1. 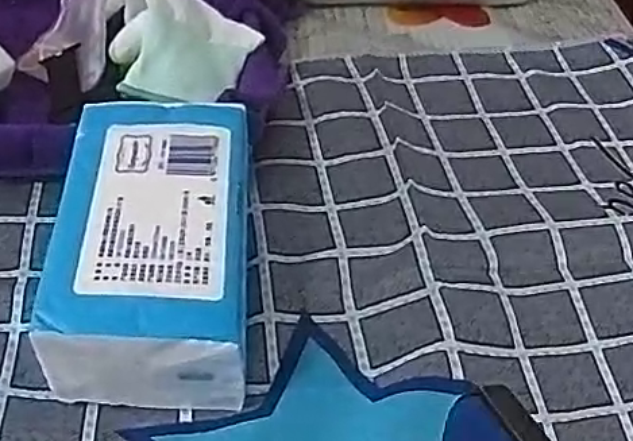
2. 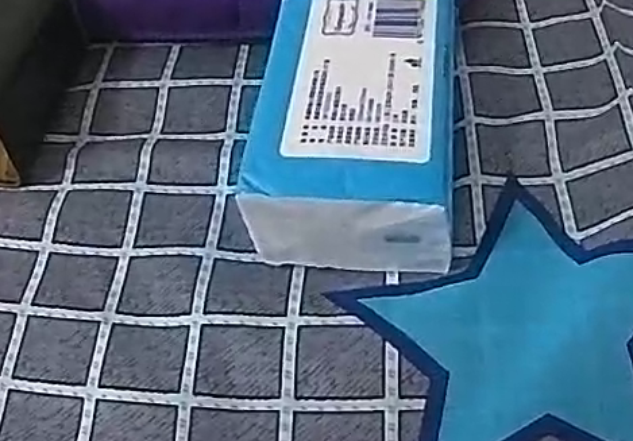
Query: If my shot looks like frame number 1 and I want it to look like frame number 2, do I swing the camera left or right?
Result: left
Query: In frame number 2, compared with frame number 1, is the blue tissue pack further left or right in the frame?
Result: right
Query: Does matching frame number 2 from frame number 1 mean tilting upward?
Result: no
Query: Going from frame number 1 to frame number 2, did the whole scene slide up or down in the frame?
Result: up
